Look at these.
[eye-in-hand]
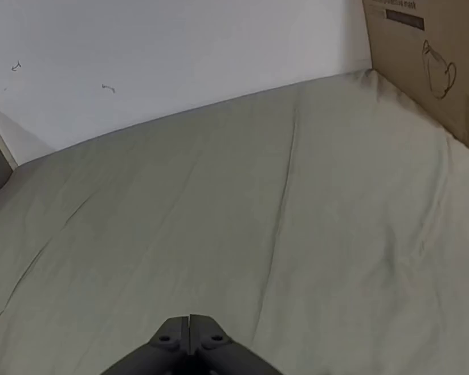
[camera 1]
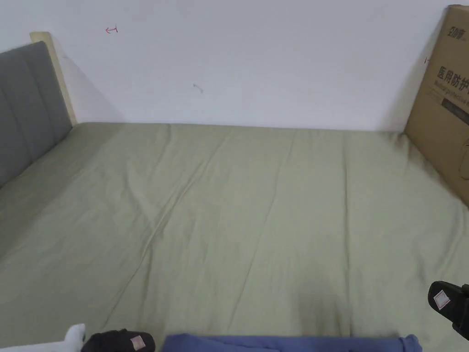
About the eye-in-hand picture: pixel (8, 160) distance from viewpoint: 1171mm.
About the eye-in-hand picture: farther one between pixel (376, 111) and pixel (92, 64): Pixel (92, 64).
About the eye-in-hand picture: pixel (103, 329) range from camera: 408mm.
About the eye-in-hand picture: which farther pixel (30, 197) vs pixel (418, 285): Pixel (30, 197).
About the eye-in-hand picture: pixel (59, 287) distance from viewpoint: 499mm.
